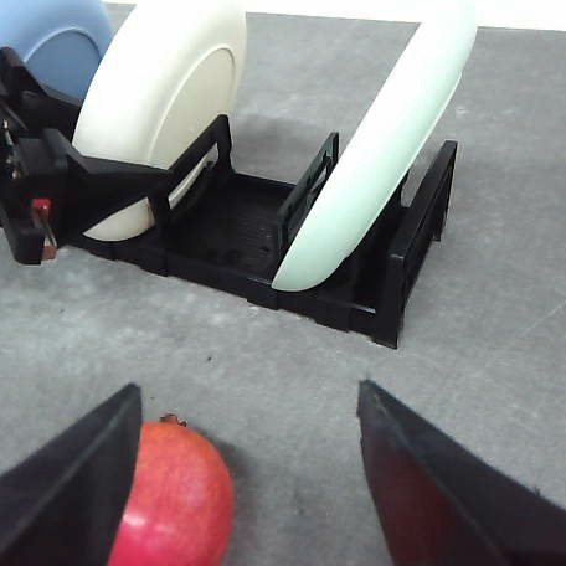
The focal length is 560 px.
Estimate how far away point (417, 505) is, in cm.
9.0
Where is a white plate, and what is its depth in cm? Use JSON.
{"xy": [406, 109], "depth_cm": 24.2}
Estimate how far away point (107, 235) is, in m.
0.38
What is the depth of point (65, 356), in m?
0.38
